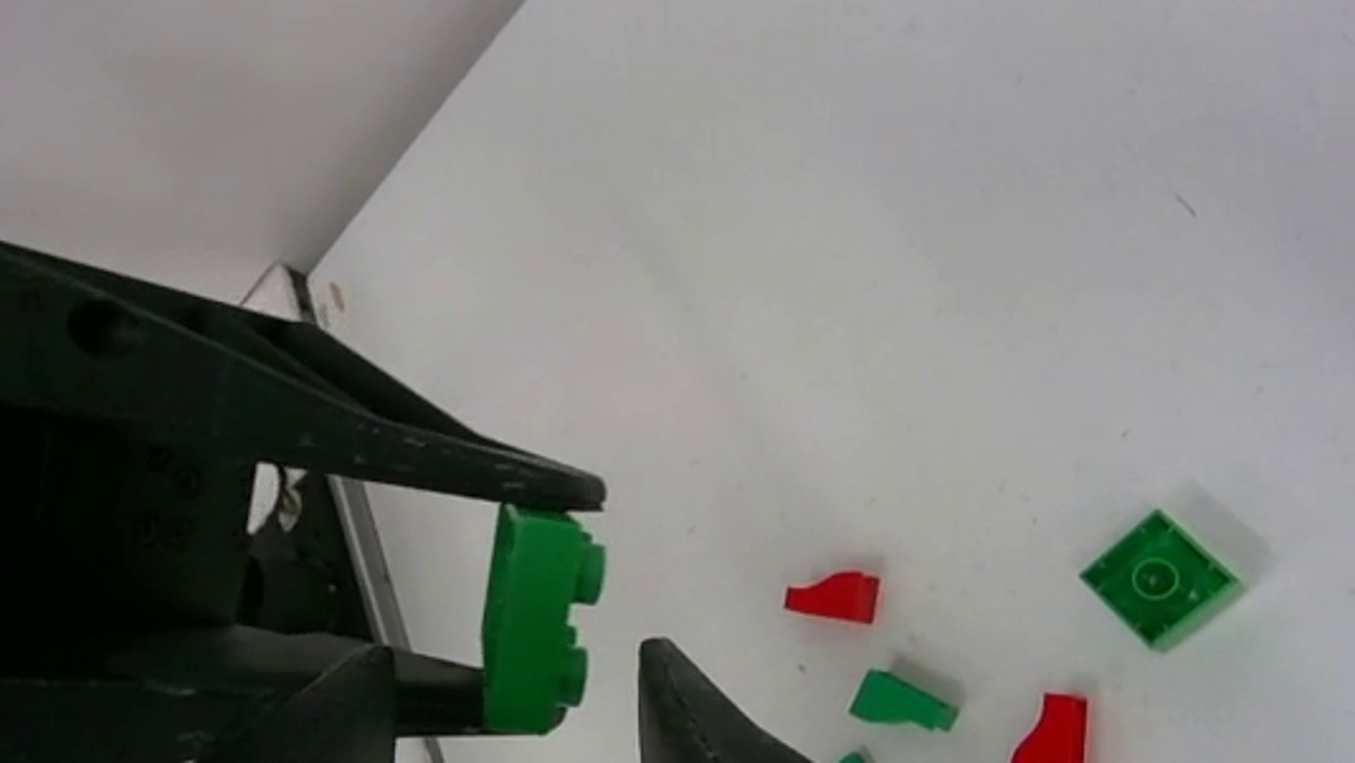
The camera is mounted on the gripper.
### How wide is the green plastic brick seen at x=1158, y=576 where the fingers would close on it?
Around 3.3 centimeters, I'd say.

